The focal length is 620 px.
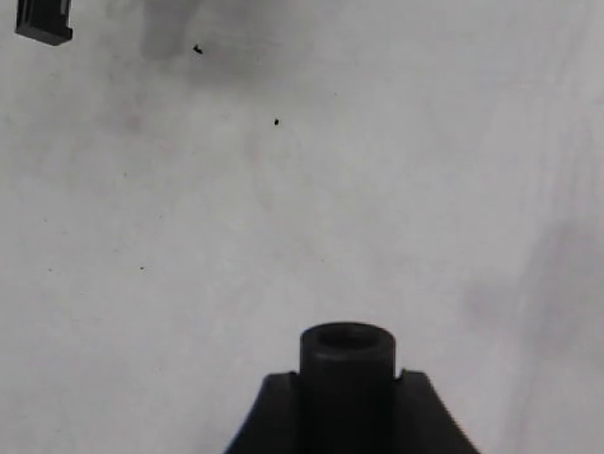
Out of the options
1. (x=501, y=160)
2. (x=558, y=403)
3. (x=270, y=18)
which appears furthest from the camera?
(x=270, y=18)

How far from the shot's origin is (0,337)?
0.357 metres

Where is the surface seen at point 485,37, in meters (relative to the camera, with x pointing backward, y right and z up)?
(-0.350, 0.104, 0.107)

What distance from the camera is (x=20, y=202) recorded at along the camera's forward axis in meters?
0.375

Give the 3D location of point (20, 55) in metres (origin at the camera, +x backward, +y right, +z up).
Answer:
(-0.400, -0.173, 0.106)

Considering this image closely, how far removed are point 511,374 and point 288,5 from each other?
24.5 cm

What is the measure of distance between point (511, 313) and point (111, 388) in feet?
0.698

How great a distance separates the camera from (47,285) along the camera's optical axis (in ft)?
1.179

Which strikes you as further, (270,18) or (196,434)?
(270,18)

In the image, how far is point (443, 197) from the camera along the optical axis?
33.3 cm

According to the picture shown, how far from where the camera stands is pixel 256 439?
9.3cm

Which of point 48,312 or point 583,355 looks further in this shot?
point 48,312

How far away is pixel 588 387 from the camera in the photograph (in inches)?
11.72

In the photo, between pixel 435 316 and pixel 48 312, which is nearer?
pixel 435 316

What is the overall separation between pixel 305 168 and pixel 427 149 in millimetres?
69

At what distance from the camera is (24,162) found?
381mm

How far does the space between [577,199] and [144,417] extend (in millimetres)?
253

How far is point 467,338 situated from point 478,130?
4.46 inches

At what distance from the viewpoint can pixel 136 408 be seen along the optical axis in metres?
0.334

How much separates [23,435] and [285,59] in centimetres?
25.0

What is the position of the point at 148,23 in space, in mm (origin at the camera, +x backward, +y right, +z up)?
(-390, -93, 124)

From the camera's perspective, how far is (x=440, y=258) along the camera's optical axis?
32.5 centimetres

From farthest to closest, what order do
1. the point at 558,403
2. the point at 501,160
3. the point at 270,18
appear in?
the point at 270,18
the point at 501,160
the point at 558,403
